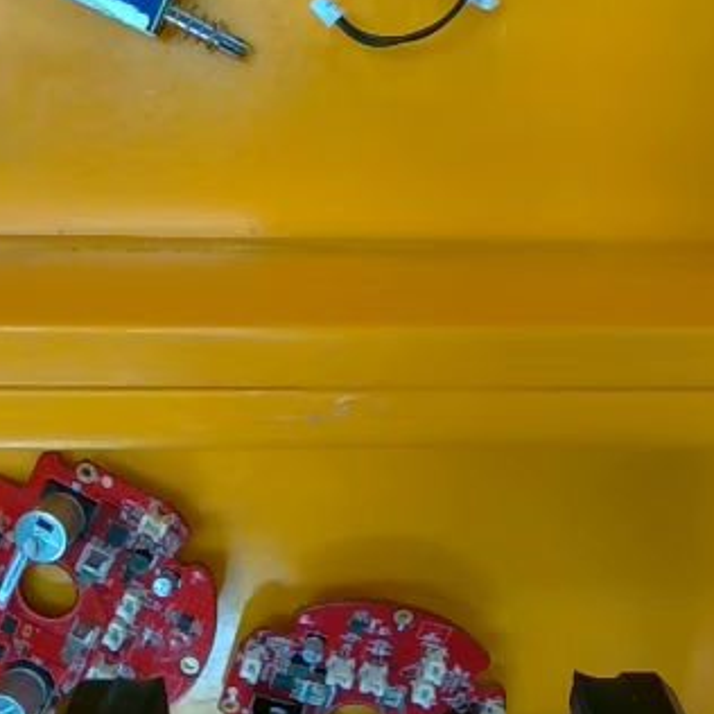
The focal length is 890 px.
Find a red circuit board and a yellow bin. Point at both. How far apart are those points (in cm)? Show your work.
Red circuit board: at (410, 672), depth ≈ 28.7 cm
Yellow bin: at (658, 294), depth ≈ 22.6 cm
Gap in the image plane ≈ 13.7 cm
Depth gap = 28.7 - 22.6 = 6.1 cm
Total distance = sqrt(gap in the image plane^2 + depth gap^2) = sqrt(13.7^2 + 6.1^2) = 15.0 cm
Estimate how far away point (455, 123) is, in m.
0.25
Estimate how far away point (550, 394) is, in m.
0.21
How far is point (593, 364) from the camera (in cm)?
20.5
